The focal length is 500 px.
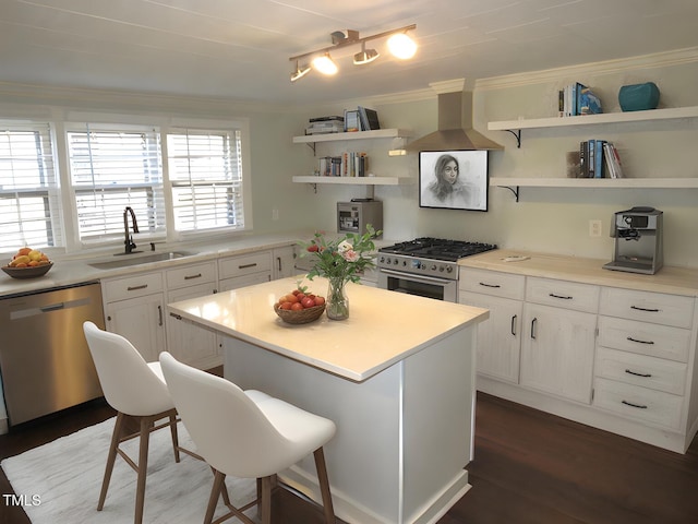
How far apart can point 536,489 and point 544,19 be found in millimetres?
2262

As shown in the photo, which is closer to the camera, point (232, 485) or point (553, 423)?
point (232, 485)

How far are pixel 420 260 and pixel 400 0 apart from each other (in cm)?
210

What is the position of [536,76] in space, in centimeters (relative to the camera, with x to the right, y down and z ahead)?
(133, -131, 357)

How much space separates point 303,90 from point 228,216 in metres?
1.51

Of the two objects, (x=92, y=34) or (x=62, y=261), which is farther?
(x=62, y=261)

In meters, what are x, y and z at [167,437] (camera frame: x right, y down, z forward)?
(-1.13, 1.09, 3.12)

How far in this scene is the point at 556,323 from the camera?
10.5ft

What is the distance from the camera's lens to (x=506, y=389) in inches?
140

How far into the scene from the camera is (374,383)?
2125 millimetres

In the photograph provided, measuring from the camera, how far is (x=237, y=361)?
108 inches

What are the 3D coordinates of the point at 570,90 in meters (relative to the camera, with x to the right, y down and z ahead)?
(1.45, -1.12, 3.29)

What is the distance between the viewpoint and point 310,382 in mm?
2393

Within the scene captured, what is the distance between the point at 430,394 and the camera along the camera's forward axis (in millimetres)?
2234

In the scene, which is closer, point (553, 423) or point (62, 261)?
point (553, 423)

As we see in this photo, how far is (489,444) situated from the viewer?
2.98 m

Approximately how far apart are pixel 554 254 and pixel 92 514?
330cm

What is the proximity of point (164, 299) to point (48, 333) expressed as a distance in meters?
0.82

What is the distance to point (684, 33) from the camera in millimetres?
2553

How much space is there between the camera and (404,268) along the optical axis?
3875 mm

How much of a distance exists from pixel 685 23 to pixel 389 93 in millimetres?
2420

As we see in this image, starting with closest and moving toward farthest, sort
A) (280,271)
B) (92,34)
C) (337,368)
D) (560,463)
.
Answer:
(337,368) → (92,34) → (560,463) → (280,271)

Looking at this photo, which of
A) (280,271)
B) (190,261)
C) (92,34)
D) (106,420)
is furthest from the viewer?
(280,271)
